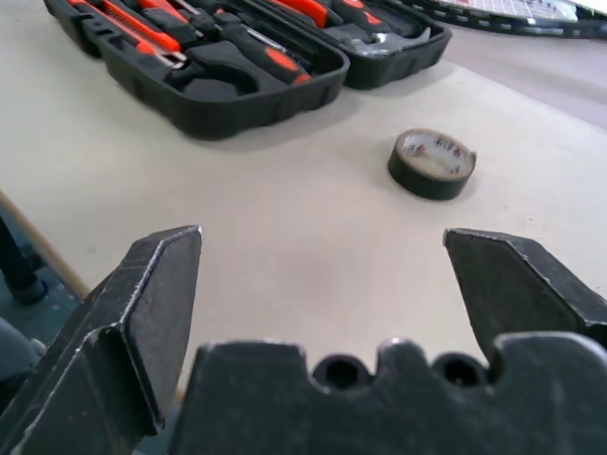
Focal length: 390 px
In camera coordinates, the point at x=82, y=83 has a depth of 25.5 cm.
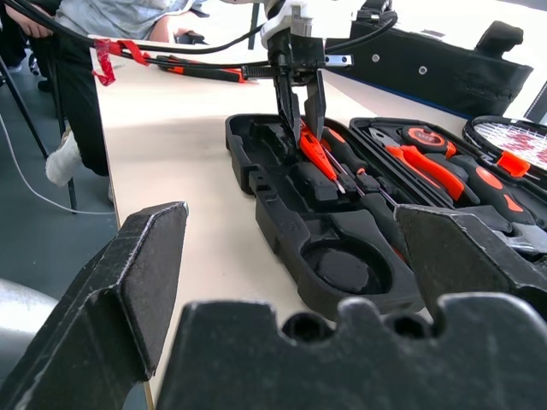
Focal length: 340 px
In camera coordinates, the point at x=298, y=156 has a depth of 31.6 cm.
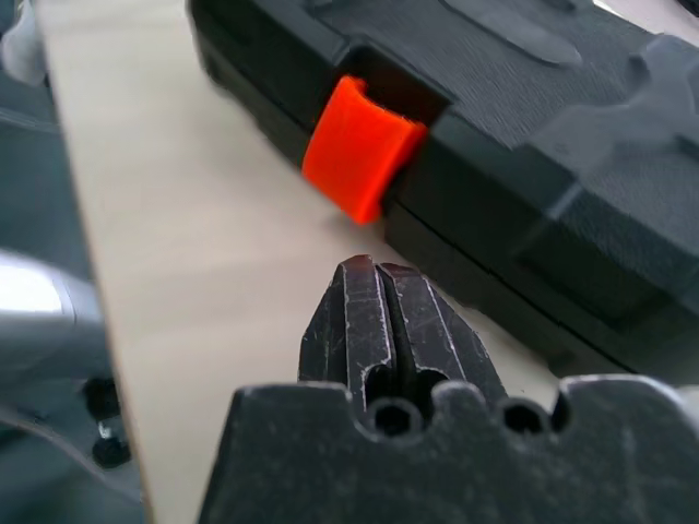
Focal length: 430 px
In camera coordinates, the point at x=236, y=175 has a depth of 16.7 cm.
